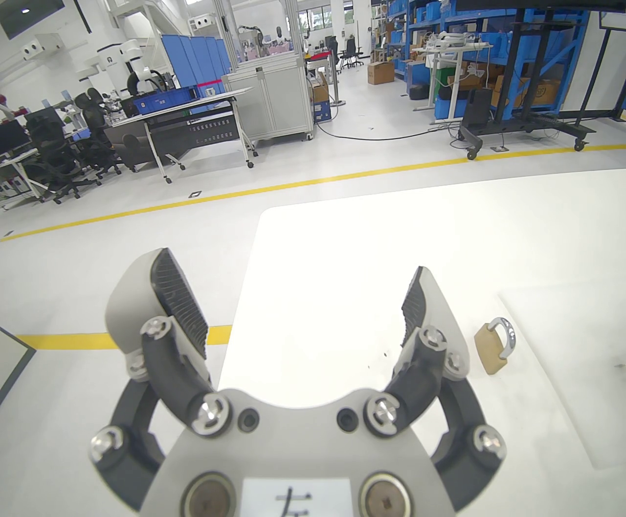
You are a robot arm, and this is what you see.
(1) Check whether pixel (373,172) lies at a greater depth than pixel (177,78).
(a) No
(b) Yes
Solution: a
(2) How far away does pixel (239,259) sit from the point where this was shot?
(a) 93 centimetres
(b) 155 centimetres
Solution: b
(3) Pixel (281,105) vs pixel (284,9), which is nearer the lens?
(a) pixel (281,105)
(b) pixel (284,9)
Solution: b
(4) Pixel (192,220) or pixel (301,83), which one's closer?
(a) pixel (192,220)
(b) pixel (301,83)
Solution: a
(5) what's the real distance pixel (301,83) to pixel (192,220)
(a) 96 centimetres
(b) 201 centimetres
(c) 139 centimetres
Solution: b
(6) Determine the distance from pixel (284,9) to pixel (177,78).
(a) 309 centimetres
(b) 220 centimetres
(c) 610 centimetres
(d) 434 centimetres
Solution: d
